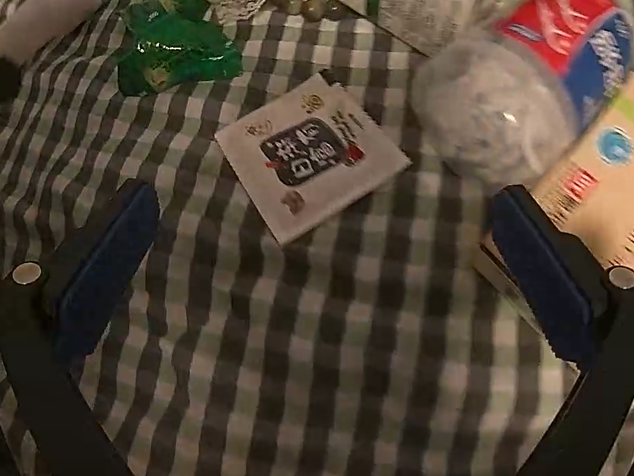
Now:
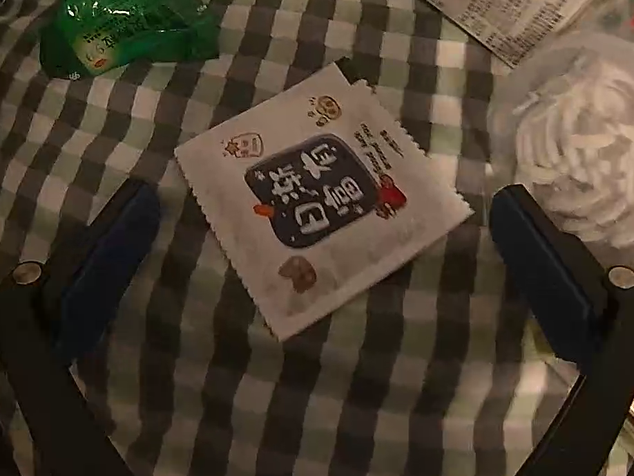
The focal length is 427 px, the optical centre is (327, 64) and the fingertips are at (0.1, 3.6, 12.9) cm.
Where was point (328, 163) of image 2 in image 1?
[313, 135]
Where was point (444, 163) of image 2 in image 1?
[392, 132]
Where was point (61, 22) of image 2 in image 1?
[133, 57]
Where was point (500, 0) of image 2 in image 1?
[417, 18]
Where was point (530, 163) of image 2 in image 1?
[445, 129]
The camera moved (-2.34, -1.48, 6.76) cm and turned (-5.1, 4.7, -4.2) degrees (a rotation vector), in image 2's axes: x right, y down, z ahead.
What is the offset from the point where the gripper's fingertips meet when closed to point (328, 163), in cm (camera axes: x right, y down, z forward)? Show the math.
Same point in image 1: (313, 135)
Lens distortion: small
With the camera's turn undone = (313, 135) rotated by (5.1, -4.7, 4.2) degrees = (274, 94)
Parallax in y = 94 - 163 = -69 px
Pixels from centre = 94 - 64 = 30 px
Depth = (focal length * move down - pixels from centre * move ahead) / parallax = (427 * (-1.48) - 30 * 6.76) / (-69) = (-631.96 - 202.8) / (-69) = -834.76 / (-69) = 12.1 cm
Right of the camera = (x - centre x) * depth / focal length = (328 - 327) * 12.1 / 427 = 0.0 cm
Down from the camera = (y - centre y) * depth / focal length = (163 - 64) * 12.1 / 427 = 2.8 cm
Offset = (right, down, depth) - fingertips = (0.0, 2.8, 12.1) - (0.1, 3.6, 12.9) = (-0.1, -0.8, -0.8) cm
Would closing now pinch that exact spot? yes
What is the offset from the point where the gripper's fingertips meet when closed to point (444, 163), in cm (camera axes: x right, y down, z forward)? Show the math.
Same point in image 1: (392, 132)
Lens distortion: small
With the camera's turn undone = (392, 132) rotated by (5.1, -4.7, 4.2) degrees = (352, 96)
Parallax in x = 352 - 444 = -92 px
Pixels from centre = 352 - 327 = 25 px
Depth = (focal length * move right - pixels from centre * move ahead) / parallax = (427 * (-2.34) - 25 * 6.76) / (-92) = (-999.18 - 169) / (-92) = -1168.18 / (-92) = 12.7 cm
Right of the camera ≈ 3.7 cm
Down from the camera ≈ 3.1 cm
Offset = (right, down, depth) - fingertips = (3.7, 3.1, 12.7) - (0.1, 3.6, 12.9) = (3.6, -0.5, -0.2) cm
Would closing now pinch that exact spot? maybe
